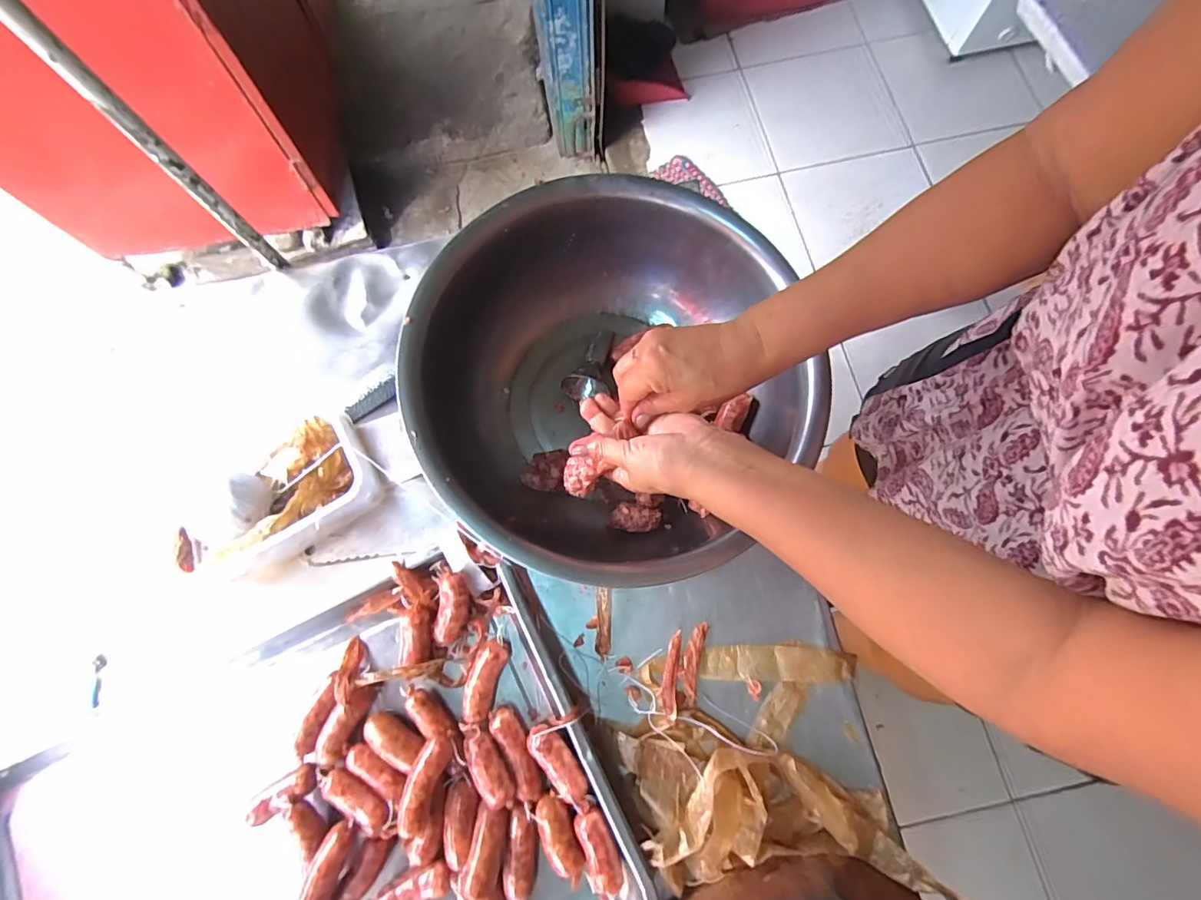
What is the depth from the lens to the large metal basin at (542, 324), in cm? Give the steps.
Edge pixels: (397, 380), (832, 380)
True span parallel to the image plane ≈ 43.0 cm
Span in the image = 832 - 397 = 435 px
Focal length ≈ 520 px
Distance from the camera = focal length * true span / span in the image = 520 * 43.0 / 435 = 51.4 cm
